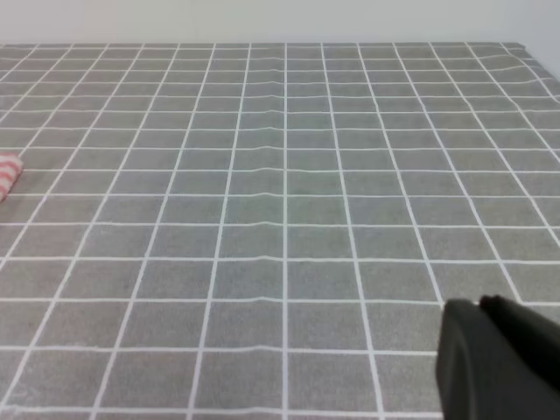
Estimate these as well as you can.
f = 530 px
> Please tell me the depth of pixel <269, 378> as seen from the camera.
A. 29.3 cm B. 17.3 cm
A.
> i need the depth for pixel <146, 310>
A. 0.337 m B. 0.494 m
A.
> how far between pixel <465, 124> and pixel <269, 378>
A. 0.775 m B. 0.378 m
B.
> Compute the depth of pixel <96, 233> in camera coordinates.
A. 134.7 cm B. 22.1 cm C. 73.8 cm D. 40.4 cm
D.
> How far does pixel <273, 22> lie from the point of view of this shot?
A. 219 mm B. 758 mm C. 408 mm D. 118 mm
B.
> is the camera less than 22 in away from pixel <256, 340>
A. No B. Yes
B.
